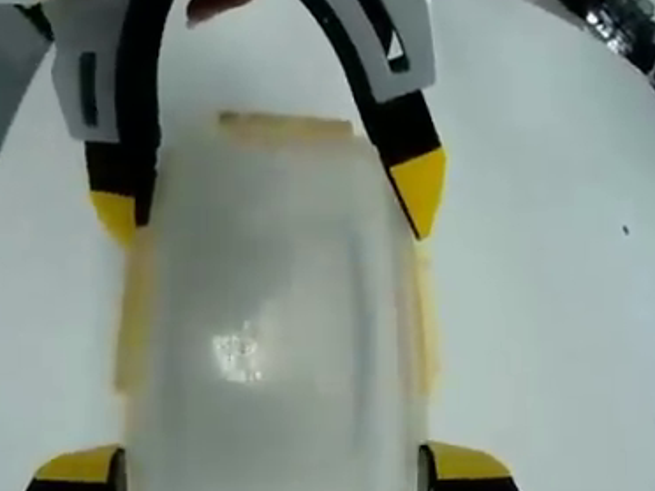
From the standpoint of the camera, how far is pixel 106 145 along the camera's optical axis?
0.113 meters

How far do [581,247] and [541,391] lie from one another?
0.470 feet

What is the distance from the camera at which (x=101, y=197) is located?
0.128 meters

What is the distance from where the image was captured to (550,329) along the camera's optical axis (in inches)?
9.44

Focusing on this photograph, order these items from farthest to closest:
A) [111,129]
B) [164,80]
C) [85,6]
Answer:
[164,80] > [111,129] > [85,6]

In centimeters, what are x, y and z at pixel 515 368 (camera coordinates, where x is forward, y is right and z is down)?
(22.1, 13.0, 7.9)

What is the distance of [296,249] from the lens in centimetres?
20.7

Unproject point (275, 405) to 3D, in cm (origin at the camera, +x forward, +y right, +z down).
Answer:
(17.8, -2.5, 8.2)

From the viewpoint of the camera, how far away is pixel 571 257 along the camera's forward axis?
0.900 ft

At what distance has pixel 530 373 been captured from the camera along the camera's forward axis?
222mm

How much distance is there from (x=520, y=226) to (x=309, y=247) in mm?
178

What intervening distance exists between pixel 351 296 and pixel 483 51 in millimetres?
360

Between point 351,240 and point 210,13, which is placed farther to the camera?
point 351,240

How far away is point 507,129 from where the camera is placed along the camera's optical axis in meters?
0.320

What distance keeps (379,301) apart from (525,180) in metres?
0.192

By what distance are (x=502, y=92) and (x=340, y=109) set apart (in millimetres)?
204

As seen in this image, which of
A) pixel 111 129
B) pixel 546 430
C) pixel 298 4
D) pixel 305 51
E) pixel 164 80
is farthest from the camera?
pixel 298 4

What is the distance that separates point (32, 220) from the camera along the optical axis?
0.619 feet

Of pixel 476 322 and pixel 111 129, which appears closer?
pixel 111 129

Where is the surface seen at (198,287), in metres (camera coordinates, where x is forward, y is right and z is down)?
(0.185, -0.067, 0.022)

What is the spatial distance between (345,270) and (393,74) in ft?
0.425

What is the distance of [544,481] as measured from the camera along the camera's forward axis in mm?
193

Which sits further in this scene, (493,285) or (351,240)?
(493,285)
